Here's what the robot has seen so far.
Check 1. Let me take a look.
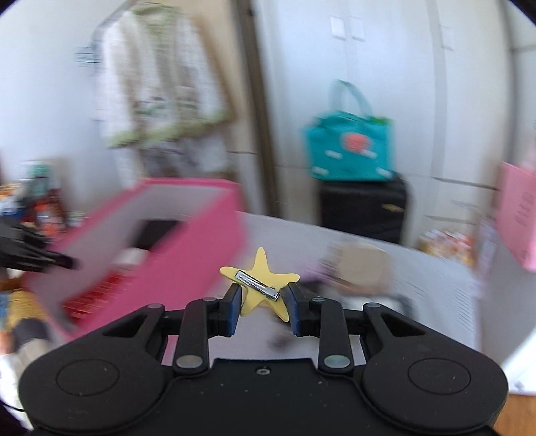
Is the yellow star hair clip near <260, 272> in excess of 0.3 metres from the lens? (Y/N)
N
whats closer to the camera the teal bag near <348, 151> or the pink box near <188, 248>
pink box
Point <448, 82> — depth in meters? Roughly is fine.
0.60
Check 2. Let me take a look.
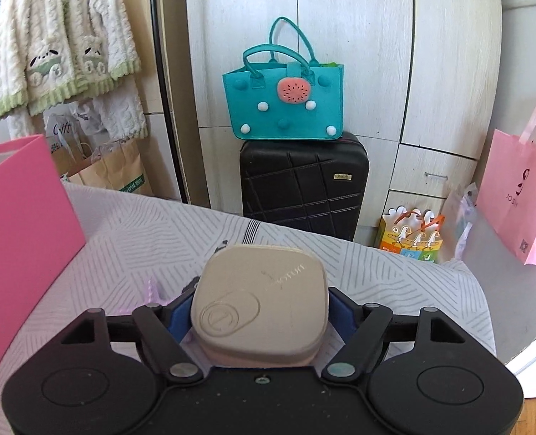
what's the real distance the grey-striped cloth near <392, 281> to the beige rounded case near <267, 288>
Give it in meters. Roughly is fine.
0.10
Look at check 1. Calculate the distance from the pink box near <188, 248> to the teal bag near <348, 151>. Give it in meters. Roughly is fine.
0.69
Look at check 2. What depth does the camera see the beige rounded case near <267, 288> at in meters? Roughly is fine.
0.13
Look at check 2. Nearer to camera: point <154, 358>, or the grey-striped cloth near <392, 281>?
point <154, 358>
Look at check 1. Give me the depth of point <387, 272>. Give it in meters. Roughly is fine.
0.28
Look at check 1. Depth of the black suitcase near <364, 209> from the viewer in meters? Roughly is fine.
0.82
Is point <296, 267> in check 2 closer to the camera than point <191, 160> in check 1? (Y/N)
Y
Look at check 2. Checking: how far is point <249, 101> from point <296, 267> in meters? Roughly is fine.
0.60
